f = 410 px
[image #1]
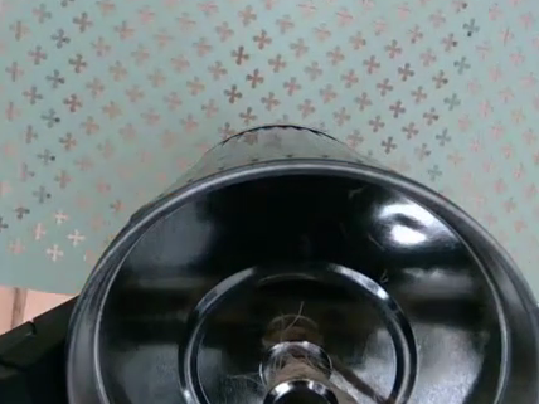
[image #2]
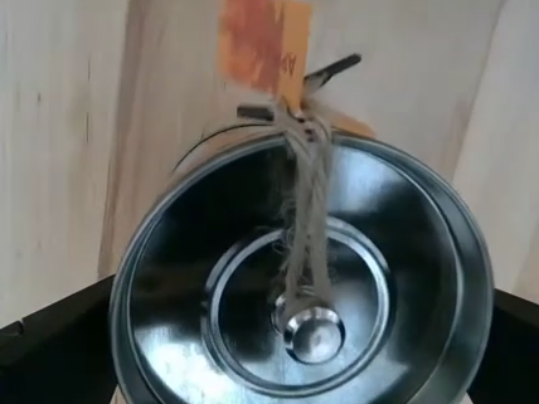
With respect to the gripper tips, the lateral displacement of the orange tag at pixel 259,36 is 0.3 inches to the left.
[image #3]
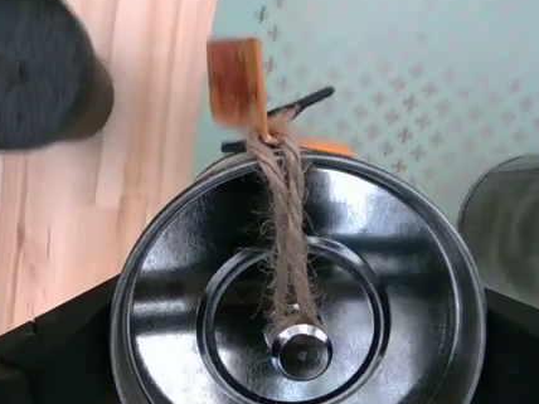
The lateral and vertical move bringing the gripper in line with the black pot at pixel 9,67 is 6.8 inches to the left and 2.4 inches up.
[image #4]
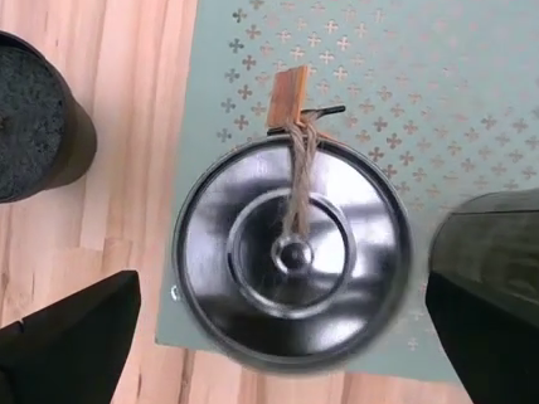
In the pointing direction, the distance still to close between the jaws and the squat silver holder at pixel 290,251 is 0.8 inches.
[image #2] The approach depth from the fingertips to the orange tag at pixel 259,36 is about 2.6 inches.
